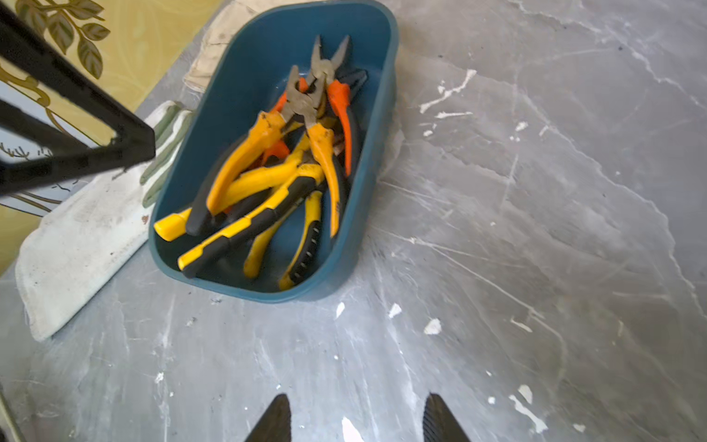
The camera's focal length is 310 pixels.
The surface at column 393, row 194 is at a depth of 26.8 cm.
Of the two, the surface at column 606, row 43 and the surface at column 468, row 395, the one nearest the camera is the surface at column 468, row 395.
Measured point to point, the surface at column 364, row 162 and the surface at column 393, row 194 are 6.6 cm apart.
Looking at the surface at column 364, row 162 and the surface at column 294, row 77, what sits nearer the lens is the surface at column 364, row 162.
